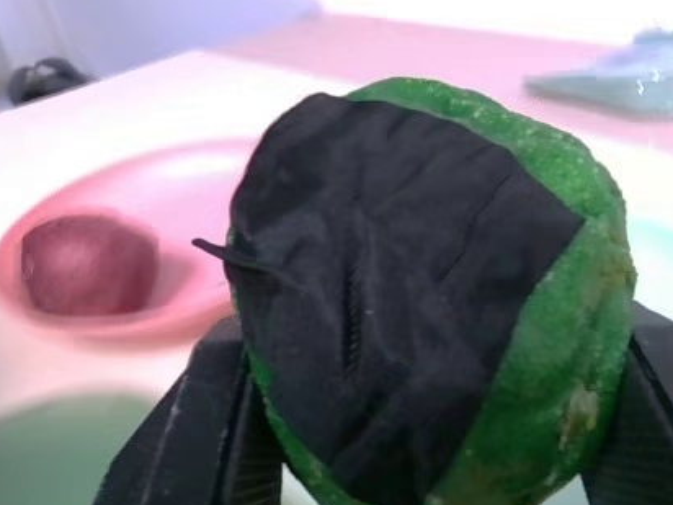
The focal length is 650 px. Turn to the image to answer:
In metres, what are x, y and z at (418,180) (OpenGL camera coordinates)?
(0.009, 0.008, -0.070)

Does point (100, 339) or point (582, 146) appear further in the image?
point (100, 339)

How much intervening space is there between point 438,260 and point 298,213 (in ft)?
0.057

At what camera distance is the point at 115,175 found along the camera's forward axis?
0.417m

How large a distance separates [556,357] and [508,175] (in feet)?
0.064

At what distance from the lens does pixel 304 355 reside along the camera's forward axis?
6.5cm

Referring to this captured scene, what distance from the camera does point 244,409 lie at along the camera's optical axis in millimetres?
69

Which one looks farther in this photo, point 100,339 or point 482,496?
point 100,339

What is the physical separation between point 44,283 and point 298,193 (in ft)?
0.813

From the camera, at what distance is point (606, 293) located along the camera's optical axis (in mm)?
65

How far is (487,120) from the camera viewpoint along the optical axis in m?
0.074

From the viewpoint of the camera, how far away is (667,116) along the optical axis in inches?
15.43

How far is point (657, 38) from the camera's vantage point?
1.583 ft

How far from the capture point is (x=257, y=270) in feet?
0.229

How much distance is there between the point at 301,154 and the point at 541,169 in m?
0.027

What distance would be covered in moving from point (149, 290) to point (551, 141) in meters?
0.262

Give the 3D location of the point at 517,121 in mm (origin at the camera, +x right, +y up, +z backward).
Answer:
(21, 15, -75)

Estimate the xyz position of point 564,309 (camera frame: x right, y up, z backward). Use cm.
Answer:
(2.2, -0.5, -6.1)

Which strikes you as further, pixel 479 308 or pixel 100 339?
pixel 100 339

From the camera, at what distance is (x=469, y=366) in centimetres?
5.9
